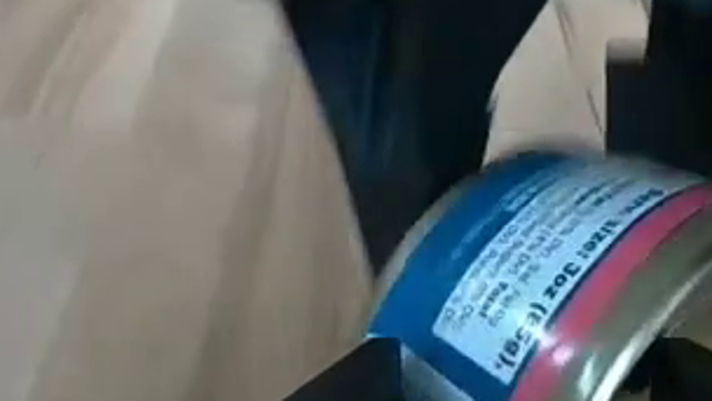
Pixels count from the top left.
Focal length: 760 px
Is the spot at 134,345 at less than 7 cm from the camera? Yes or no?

no

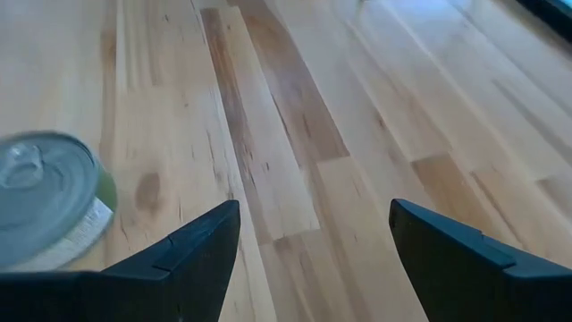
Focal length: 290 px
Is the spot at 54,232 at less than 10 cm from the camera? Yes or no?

no

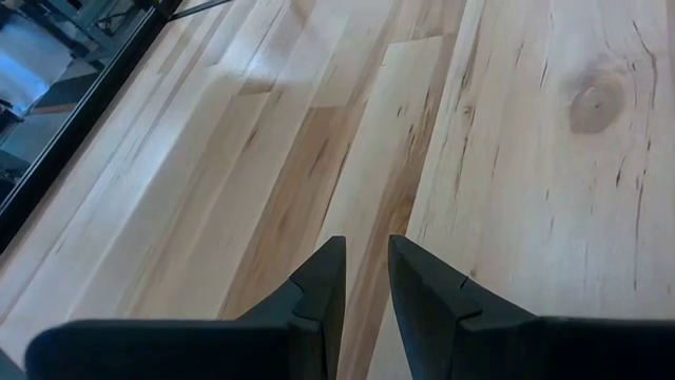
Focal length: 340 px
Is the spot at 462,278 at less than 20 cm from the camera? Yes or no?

yes

